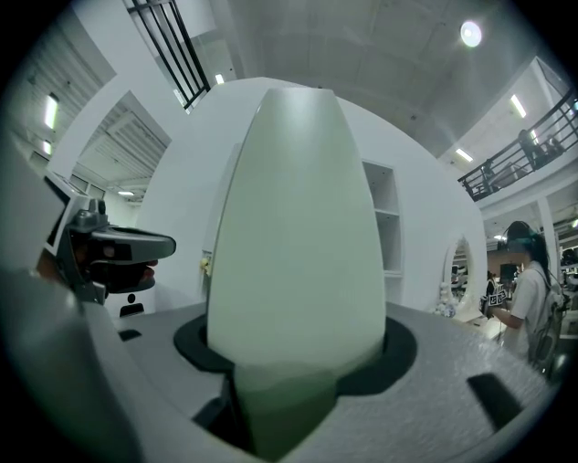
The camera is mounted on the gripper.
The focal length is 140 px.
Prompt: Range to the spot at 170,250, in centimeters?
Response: 15.1 cm

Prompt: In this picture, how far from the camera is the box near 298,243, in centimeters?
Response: 5.7 cm

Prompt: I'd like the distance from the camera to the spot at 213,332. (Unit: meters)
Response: 0.044 m

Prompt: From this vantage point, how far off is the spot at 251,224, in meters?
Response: 0.058 m

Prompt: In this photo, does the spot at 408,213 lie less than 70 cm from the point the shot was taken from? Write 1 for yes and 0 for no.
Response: 0

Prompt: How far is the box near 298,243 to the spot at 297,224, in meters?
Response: 0.008 m

